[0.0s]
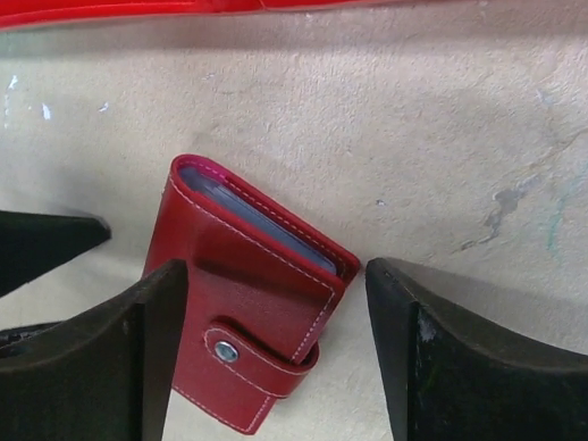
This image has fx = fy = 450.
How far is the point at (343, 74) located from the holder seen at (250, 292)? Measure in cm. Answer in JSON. {"value_cm": 7.7}
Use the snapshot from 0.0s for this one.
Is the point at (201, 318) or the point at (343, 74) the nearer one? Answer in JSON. {"value": "point at (343, 74)"}
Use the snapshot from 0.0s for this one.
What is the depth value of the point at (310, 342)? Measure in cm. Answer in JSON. {"value_cm": 15.5}
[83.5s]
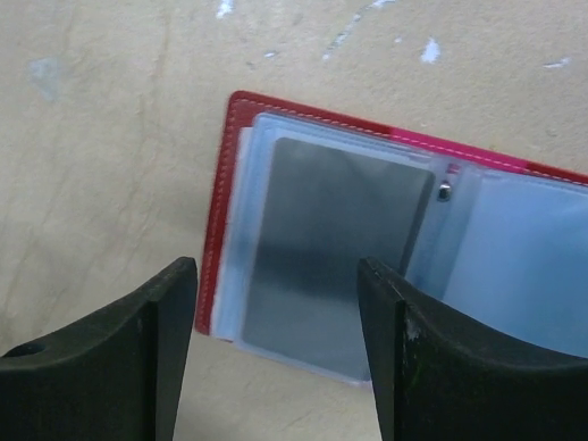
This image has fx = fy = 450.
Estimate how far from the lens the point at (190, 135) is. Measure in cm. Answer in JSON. {"value_cm": 17.1}
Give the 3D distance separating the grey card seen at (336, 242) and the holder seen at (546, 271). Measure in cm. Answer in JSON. {"value_cm": 6.8}
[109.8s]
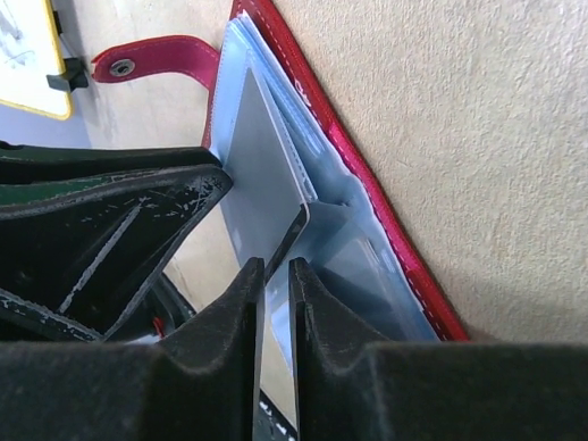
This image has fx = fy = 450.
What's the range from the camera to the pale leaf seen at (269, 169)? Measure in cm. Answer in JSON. {"value_cm": 14.2}
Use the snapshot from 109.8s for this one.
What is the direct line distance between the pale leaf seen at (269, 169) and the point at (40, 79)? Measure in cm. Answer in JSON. {"value_cm": 43.1}
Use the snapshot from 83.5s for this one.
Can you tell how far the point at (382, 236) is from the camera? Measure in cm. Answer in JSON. {"value_cm": 15.5}
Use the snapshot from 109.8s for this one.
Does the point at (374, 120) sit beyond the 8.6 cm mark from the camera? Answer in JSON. {"value": true}
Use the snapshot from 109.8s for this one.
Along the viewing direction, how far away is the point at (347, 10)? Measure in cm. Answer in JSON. {"value_cm": 10.7}
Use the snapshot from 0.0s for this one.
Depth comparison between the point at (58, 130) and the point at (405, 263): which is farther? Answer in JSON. {"value": "point at (58, 130)"}
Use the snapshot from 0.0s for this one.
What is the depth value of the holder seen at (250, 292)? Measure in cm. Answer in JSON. {"value_cm": 15.4}
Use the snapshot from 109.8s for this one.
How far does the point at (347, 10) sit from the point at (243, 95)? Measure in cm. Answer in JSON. {"value_cm": 5.1}
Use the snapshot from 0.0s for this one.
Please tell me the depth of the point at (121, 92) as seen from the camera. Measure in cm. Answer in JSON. {"value_cm": 17.0}
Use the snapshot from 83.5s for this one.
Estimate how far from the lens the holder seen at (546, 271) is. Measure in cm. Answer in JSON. {"value_cm": 14.3}
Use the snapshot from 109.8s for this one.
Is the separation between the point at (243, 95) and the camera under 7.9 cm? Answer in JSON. {"value": false}
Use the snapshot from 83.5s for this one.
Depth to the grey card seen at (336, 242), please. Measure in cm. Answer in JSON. {"value_cm": 15.9}
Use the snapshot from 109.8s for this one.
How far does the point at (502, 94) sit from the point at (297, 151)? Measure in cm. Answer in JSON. {"value_cm": 6.1}
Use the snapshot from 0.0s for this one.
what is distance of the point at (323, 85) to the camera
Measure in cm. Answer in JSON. {"value_cm": 13.5}
